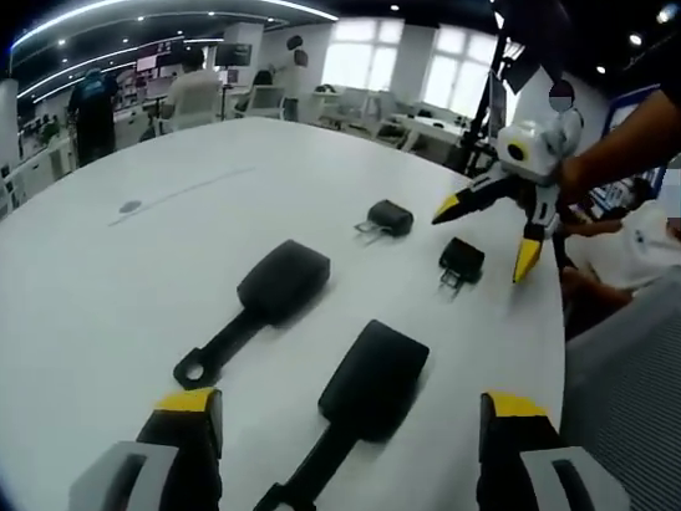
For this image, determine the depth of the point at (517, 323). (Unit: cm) It's about 23.2 centimetres away.
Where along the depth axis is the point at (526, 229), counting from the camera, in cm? 23.4 centimetres or so.
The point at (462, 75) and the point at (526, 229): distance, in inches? Looks like 164.5 inches.
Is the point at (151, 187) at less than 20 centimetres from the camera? No.
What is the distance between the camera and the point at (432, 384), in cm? I'd estimate 17.2 centimetres.
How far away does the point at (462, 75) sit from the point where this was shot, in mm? It's 2963 millimetres away.
